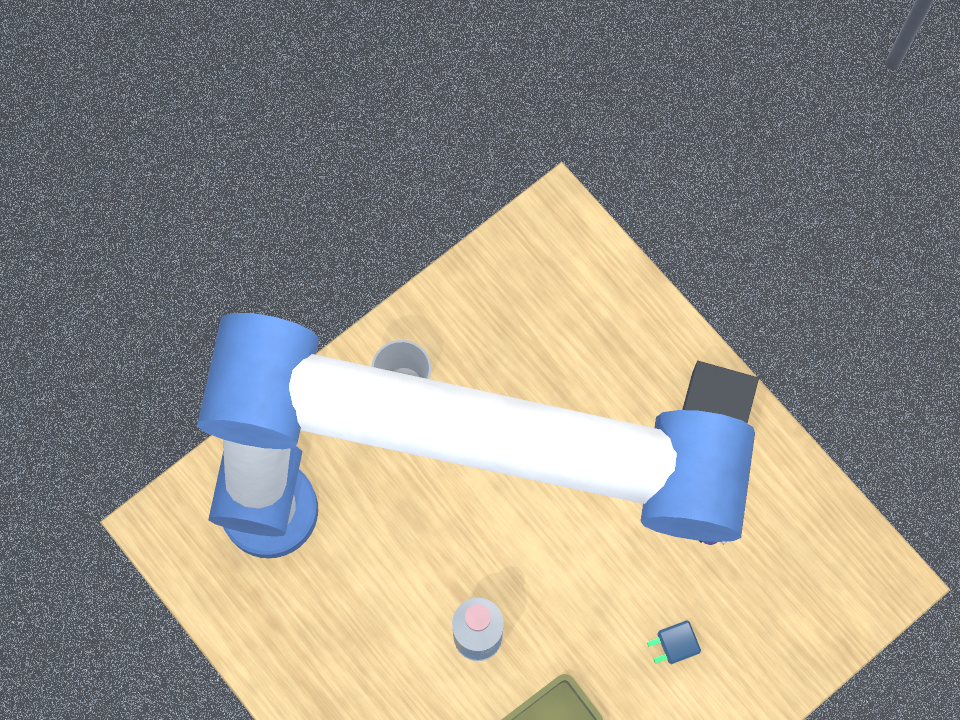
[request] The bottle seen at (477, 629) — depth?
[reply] It's roughly 2.0 m from the lens.
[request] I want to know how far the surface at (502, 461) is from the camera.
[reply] About 1.6 m from the camera.
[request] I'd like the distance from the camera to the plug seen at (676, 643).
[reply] Roughly 2.2 m from the viewpoint.
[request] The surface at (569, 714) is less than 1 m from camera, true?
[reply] no
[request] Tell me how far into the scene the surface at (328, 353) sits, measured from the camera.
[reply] Somewhere near 2.3 m.
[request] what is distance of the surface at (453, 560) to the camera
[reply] I'd say 2.2 m.
